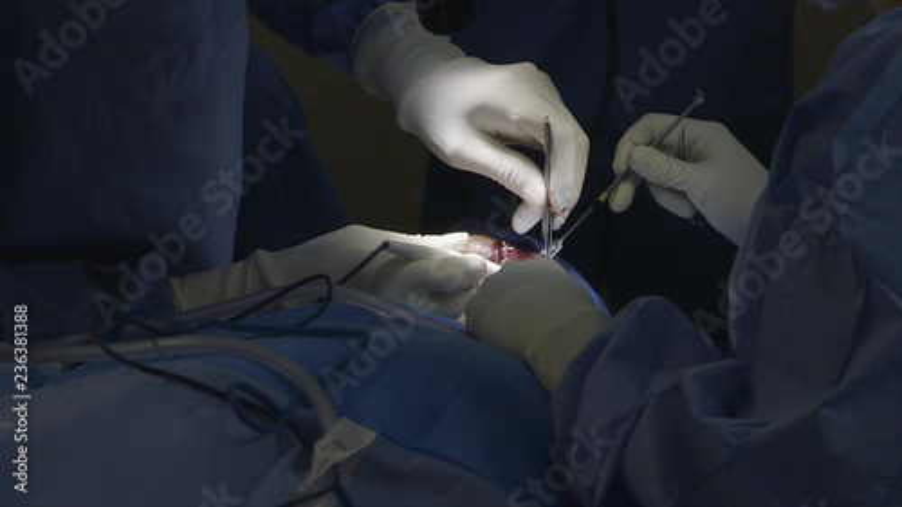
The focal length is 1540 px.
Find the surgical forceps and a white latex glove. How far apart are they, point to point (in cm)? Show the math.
Surgical forceps: at (628, 174), depth ≈ 111.9 cm
White latex glove: at (340, 258), depth ≈ 113.9 cm
Offset in the image plane ≈ 22.0 cm
Depth offset = 113.9 − 111.9 = 2.0 cm
Distance = √(offset in the image plane² + depth offset²) = √(22.0² + 2.0²) = 22.1 cm
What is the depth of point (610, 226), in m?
1.346
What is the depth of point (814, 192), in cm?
80.7
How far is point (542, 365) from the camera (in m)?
0.957
